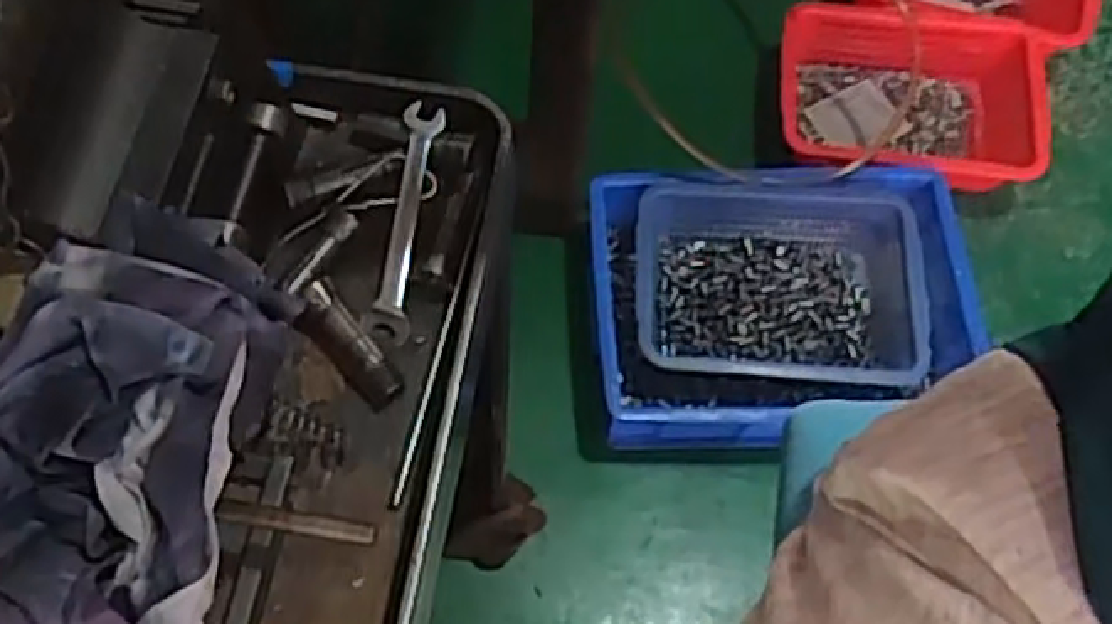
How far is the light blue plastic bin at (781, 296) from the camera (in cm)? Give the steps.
Edges: (634, 283), (925, 283)
Physical size ≈ 33.6 cm
Size in the image = 925 - 634 = 291 px
Focal length ≈ 1110 px
Distance from the camera = focal length * physical size / size in the image = 1110 * 33.6 / 291 = 128.2 cm
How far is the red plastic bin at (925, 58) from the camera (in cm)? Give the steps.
Edges: (777, 66), (1052, 122)
Physical size ≈ 35.2 cm
Size in the image = sqrt((1052 - 777)^2 + (122 - 66)^2) = 281 px
Distance from the camera = focal length * physical size / size in the image = 1110 * 35.2 / 281 = 139.0 cm
